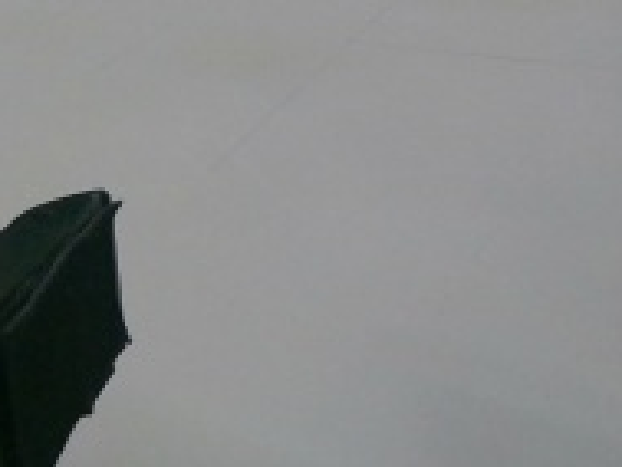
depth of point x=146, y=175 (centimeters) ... 29.1
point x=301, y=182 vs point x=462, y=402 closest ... point x=462, y=402
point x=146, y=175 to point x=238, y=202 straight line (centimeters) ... 4.6
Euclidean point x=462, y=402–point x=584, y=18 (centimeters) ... 27.8
